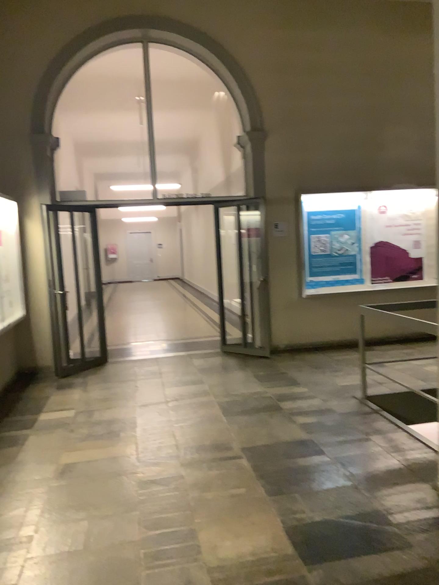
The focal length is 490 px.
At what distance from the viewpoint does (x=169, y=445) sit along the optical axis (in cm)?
379

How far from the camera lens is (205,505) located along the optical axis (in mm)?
2910

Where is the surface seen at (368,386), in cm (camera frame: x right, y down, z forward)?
(149, 100, 487)

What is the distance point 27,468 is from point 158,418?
47.8 inches

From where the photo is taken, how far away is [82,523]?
2785 millimetres

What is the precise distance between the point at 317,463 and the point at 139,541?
4.46 ft

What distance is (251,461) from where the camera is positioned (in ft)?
11.3

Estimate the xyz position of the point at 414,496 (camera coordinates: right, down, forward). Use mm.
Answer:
(1162, 1249, 2900)

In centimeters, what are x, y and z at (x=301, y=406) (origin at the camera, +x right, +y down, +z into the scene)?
(77, 112, 451)

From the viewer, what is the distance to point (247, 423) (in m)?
4.20

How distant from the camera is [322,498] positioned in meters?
2.93

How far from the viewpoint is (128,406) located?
15.5 feet

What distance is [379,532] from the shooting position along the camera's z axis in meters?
2.56

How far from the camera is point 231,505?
290 centimetres
